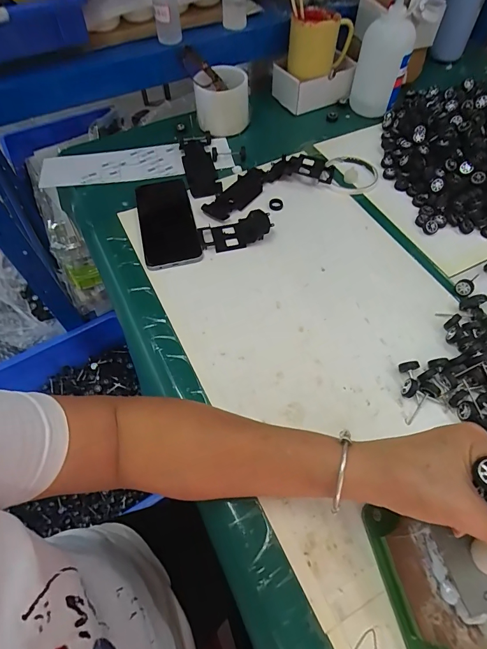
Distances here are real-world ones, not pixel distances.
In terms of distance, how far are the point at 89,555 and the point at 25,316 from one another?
0.846 m

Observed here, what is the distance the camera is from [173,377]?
0.405 m

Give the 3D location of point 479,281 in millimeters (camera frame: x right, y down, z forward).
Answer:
(294, -54, 459)

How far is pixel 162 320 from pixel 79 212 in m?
0.278

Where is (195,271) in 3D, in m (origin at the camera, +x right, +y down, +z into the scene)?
(-0.061, -0.067, 0.470)

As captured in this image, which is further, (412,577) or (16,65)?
(16,65)

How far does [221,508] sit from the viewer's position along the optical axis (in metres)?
0.349

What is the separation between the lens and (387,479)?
0.799 ft

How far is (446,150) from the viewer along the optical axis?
0.527 metres

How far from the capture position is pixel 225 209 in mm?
523

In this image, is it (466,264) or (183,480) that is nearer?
(183,480)

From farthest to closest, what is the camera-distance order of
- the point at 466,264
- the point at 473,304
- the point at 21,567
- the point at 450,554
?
the point at 466,264
the point at 473,304
the point at 450,554
the point at 21,567

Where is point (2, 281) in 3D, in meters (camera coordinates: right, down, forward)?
(-0.739, -0.132, 1.130)

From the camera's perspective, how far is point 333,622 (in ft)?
0.938

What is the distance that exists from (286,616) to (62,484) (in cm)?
20.5

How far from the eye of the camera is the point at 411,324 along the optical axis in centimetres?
42.5

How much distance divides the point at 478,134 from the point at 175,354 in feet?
1.680

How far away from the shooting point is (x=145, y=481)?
311 mm

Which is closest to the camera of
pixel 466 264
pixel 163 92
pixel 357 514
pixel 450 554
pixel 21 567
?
pixel 21 567

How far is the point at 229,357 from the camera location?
412 mm

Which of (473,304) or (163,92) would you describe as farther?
(163,92)

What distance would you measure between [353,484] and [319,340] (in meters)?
0.188

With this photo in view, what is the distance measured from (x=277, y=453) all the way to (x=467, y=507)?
4.87 inches
